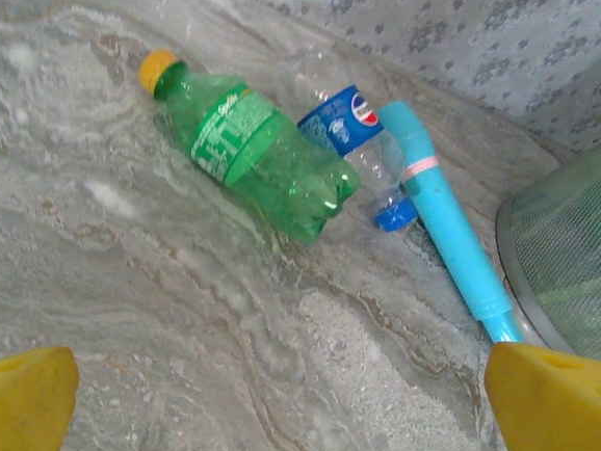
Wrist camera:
If a robot asked for the rightmost of the green bottle near (232, 131) and the teal tube picked the green bottle near (232, 131), did it make a mistake?
Answer:
yes
With pixel x increasing to the right, is the teal tube's x-coordinate minus the image centre's x positive or negative?
Answer:
positive
